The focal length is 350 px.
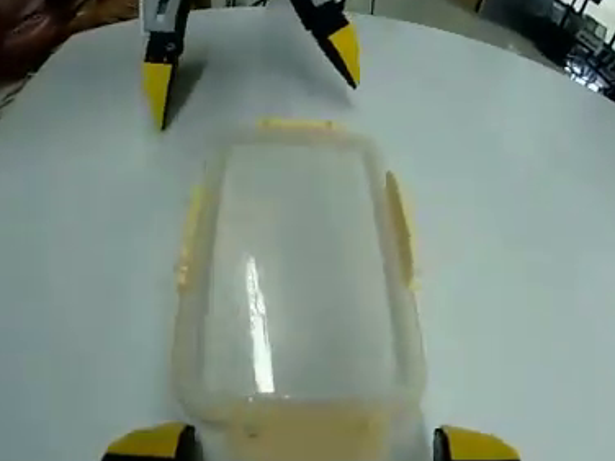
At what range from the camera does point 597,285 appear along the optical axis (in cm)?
19.7

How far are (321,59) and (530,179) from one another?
0.228 m

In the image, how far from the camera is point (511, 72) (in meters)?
0.411

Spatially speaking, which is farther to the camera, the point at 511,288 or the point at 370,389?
the point at 511,288

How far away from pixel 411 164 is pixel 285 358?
0.162 m

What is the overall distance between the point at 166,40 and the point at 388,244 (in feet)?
0.647

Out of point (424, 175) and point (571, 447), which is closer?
point (571, 447)

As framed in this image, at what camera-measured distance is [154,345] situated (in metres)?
0.143

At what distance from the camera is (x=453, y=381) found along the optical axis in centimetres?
14.8

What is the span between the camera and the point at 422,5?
3010mm

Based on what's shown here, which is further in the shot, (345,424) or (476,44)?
(476,44)

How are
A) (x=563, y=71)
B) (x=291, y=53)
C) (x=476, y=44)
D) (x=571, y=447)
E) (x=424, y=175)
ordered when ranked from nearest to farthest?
1. (x=571, y=447)
2. (x=424, y=175)
3. (x=291, y=53)
4. (x=476, y=44)
5. (x=563, y=71)

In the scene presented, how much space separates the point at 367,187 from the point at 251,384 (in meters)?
0.136

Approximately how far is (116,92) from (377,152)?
23.2 cm

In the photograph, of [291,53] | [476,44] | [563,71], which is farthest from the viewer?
[563,71]

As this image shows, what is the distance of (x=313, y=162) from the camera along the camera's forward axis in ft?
0.723

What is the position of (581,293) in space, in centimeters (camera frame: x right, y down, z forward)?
(20.1, 4.0, 19.1)

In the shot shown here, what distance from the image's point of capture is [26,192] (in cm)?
18.7

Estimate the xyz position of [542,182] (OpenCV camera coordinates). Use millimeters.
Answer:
(209, -49, 255)

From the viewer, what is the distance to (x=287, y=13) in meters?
0.404

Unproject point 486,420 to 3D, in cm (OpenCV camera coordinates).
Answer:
(9.1, 9.4, 13.7)

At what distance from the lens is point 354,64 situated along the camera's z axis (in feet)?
0.759

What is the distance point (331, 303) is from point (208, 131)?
0.151 meters
